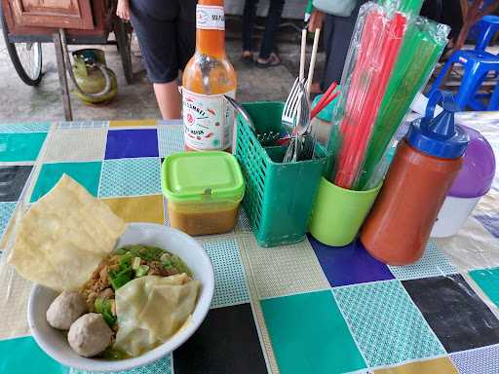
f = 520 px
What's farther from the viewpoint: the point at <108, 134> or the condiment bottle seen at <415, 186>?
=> The point at <108, 134>
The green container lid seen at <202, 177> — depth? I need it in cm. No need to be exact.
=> 50 cm
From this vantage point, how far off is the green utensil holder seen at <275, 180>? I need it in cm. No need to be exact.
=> 47 cm
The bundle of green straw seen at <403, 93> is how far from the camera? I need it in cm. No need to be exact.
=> 45 cm
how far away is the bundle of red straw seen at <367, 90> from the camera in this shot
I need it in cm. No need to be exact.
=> 45 cm
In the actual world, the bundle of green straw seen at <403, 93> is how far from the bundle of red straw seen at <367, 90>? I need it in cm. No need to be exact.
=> 3 cm
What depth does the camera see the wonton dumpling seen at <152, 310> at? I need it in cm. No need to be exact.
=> 41 cm
